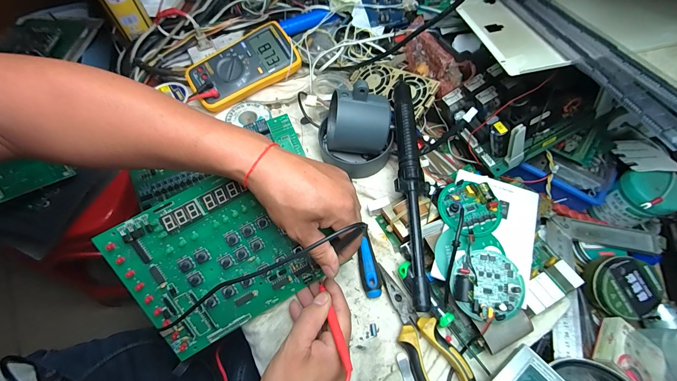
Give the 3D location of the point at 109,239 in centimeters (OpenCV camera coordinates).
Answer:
(-22.8, 4.9, 29.8)

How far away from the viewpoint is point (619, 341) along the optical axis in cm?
31.2

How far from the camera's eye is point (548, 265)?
339mm

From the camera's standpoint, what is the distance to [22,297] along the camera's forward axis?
979mm

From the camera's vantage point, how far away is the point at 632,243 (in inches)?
14.09

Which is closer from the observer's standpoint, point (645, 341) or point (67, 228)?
point (645, 341)

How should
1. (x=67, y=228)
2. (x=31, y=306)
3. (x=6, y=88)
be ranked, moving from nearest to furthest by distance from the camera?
(x=6, y=88) → (x=67, y=228) → (x=31, y=306)

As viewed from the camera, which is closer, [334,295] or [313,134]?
[334,295]

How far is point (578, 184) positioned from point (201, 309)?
0.467 m

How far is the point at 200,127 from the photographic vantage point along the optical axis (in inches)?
9.93

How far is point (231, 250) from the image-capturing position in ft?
1.067

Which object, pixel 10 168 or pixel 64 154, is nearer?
pixel 64 154

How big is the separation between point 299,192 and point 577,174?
1.152 ft

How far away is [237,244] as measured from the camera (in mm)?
325

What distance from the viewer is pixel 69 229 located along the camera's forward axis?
0.610 metres

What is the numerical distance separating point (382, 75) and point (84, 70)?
0.373 metres

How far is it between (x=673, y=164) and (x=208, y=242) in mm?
542

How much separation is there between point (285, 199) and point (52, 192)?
1.932 ft

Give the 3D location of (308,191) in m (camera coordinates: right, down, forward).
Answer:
(-0.026, 0.001, 0.260)

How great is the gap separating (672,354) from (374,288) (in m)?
0.313

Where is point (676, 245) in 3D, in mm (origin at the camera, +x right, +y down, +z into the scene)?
(417, 68, 370)

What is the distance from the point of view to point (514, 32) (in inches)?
13.04

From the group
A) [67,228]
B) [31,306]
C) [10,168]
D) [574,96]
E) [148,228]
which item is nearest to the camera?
[148,228]
